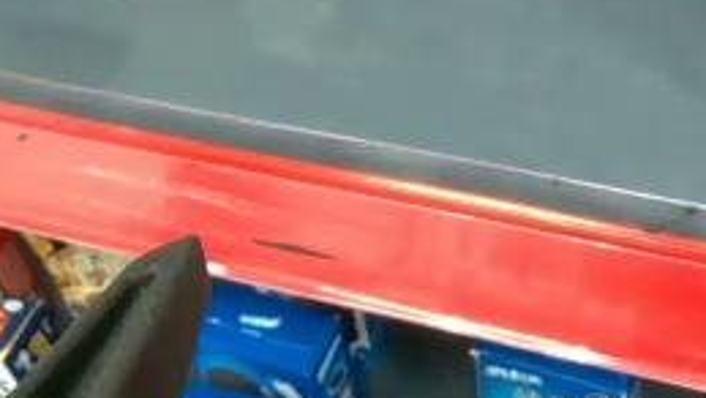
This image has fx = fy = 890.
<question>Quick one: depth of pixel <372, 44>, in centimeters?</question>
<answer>The camera is 29.2 cm from pixel <372, 44>.</answer>
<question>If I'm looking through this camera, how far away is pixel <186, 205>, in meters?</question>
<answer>It's roughly 0.281 m from the lens.</answer>
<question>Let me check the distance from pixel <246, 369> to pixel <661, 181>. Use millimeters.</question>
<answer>Straight line: 375 mm.</answer>
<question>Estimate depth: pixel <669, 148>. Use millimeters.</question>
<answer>About 237 mm from the camera.</answer>
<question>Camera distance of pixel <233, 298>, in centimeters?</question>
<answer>It's roughly 56.7 cm from the lens.</answer>
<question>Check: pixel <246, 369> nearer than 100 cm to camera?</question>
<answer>yes</answer>
